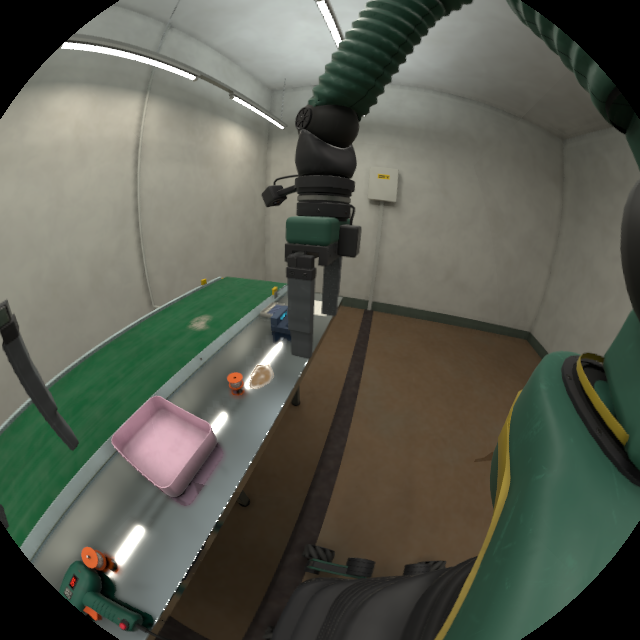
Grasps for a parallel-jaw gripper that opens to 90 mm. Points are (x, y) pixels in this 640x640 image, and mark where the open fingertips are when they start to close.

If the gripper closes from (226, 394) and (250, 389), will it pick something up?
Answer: No

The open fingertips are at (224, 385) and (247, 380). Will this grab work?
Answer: Yes

